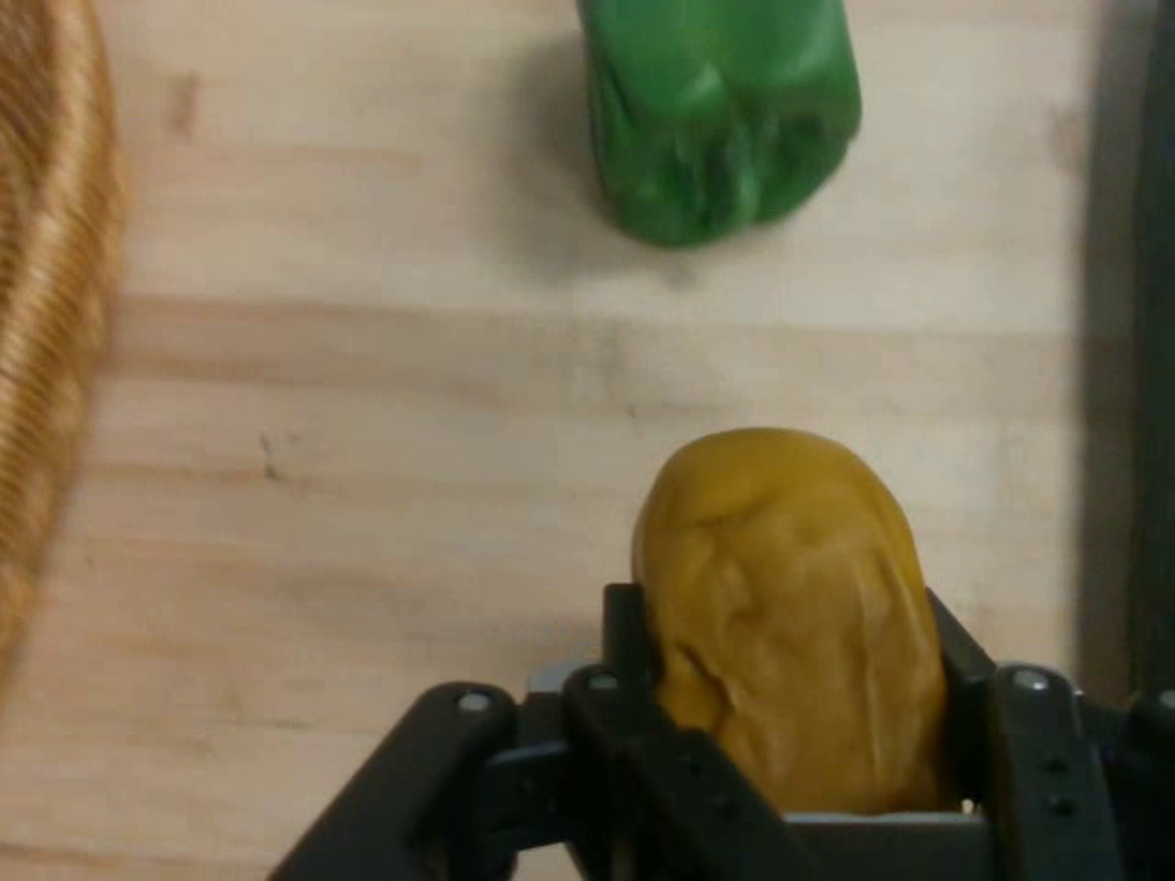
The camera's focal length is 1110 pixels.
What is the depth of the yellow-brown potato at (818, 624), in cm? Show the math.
Physical span ~ 3.7 cm
Edge pixels: (661, 658), (927, 601)
Apparent span = sqrt((927 - 661)**2 + (658 - 601)**2) = 272 px
Depth = focal length * physical span / apparent span = 1110 * 3.7 / 272 = 15.1 cm
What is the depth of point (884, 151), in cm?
30.1
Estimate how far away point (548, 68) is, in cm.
31.0
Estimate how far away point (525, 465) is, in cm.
28.2
